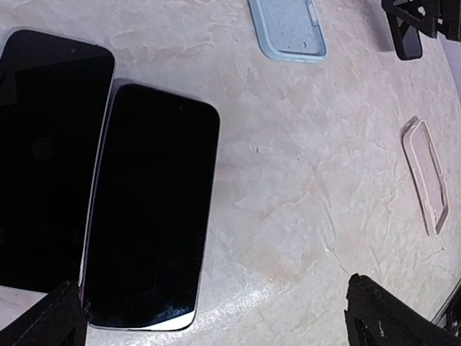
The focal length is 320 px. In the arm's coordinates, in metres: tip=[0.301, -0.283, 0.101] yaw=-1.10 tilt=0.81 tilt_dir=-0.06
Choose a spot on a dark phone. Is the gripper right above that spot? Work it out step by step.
Dark phone: pixel (151, 197)
Spot straight below the gripper: (143, 264)
Gap right in the picture ≈ 0.005 m
Gap up in the picture ≈ 0.039 m
Picture right, in the arm's axes = (cos(yaw), sin(yaw)) = (cos(-1.10), sin(-1.10)) = (0.454, -0.891)
Picture up, in the arm's axes = (-sin(yaw), cos(yaw)) = (0.891, 0.454)
Move = gap right × picture right + gap up × picture up = 0.005 × (0.454, -0.891) + 0.039 × (0.891, 0.454) = (0.037, 0.013) m
Target = tip + move = (0.301, -0.283) + (0.037, 0.013) = (0.338, -0.270) m
Distance to move = √(0.037² + 0.013²) = 0.039 m
Lined up (within 0.02 m)? 0.039 ≥ 0.02, so no
